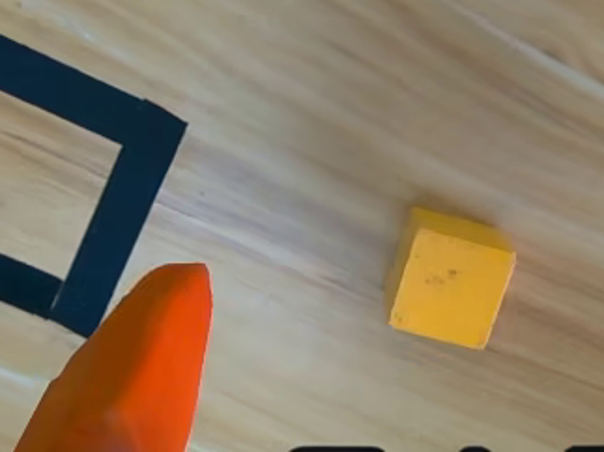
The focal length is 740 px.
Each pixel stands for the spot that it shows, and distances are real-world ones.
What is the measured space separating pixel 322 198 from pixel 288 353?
0.070 meters

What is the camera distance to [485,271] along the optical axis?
266 millimetres

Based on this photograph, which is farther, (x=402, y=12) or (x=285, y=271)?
(x=285, y=271)

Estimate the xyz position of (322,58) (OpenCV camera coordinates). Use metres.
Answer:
(0.009, -0.065, 0.288)

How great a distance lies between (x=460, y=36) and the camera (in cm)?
28.3

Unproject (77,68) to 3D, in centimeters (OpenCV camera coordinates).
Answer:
(-8.5, -6.0, 29.4)

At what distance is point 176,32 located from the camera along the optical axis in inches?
11.36

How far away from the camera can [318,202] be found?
302 mm

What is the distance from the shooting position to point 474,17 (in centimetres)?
28.1

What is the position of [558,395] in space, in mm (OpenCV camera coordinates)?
(116, 77, 318)

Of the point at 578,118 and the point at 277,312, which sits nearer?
the point at 578,118

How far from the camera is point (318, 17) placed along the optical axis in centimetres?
28.4

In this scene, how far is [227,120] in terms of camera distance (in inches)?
11.64

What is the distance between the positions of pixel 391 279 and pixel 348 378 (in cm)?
5.3

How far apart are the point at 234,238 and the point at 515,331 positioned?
0.417 feet

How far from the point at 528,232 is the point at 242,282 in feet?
0.400

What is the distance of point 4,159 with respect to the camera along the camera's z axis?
0.304m

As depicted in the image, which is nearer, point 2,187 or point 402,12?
point 402,12

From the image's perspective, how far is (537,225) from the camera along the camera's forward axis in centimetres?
29.9

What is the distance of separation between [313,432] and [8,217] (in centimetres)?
15.6

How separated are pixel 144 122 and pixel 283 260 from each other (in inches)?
3.05
